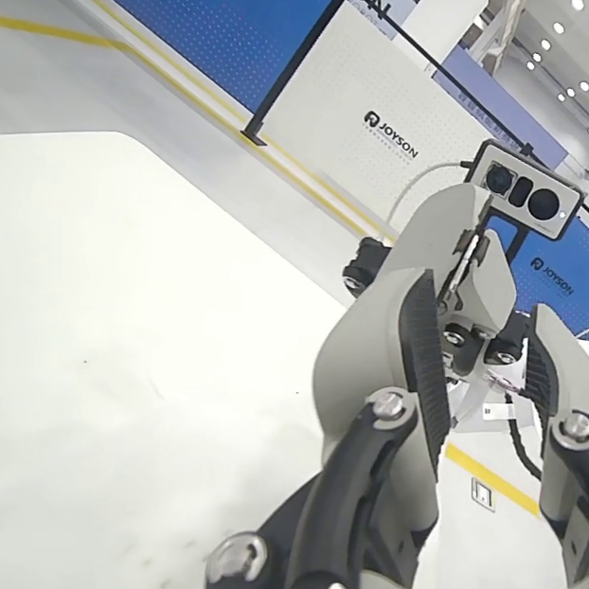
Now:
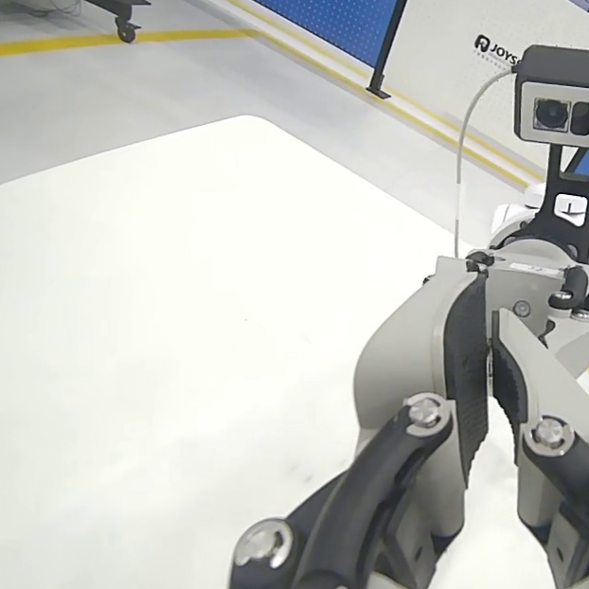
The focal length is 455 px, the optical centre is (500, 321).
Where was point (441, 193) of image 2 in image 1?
[307, 250]
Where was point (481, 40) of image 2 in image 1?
[371, 115]
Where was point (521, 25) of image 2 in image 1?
[411, 111]
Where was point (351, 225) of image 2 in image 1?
[226, 271]
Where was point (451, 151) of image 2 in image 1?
[322, 211]
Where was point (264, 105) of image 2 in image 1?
[118, 121]
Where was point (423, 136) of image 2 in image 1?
[295, 191]
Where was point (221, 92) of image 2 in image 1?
[68, 96]
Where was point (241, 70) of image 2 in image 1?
[99, 79]
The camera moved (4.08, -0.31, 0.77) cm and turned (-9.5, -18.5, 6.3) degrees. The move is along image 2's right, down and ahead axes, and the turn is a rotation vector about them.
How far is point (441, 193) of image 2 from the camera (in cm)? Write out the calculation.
In image 1: (307, 250)
Lens distortion: small
Corrected for the turn = (307, 250) rotated by (9.5, 18.5, -6.3) degrees = (450, 192)
Shift in x = 450 − 441 = 9 px, too small to triangulate
Estimated depth ≈ 250.2 cm
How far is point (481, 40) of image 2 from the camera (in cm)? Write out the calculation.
In image 1: (371, 115)
Lens distortion: small
Corrected for the turn = (371, 115) rotated by (9.5, 18.5, -6.3) degrees = (490, 37)
Shift in x = 490 − 481 = 9 px, too small to triangulate
Estimated depth ≈ 280.4 cm
